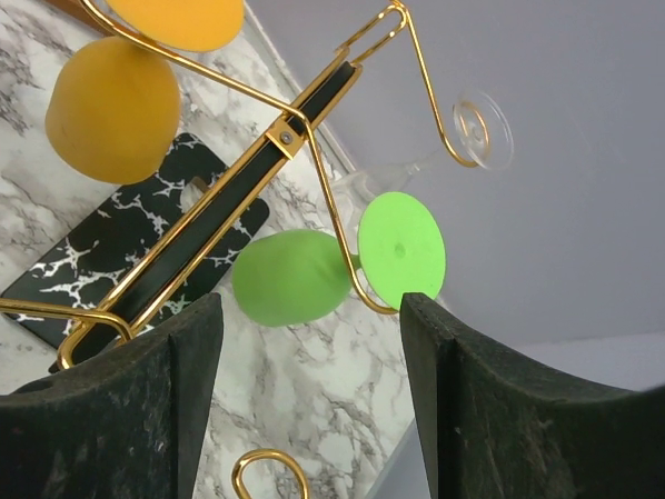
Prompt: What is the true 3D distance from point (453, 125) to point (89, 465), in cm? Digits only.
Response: 32.1

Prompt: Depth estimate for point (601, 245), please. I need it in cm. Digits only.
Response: 52.8

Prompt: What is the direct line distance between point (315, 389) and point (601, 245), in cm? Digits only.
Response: 39.0

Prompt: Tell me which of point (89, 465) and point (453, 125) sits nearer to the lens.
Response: point (89, 465)

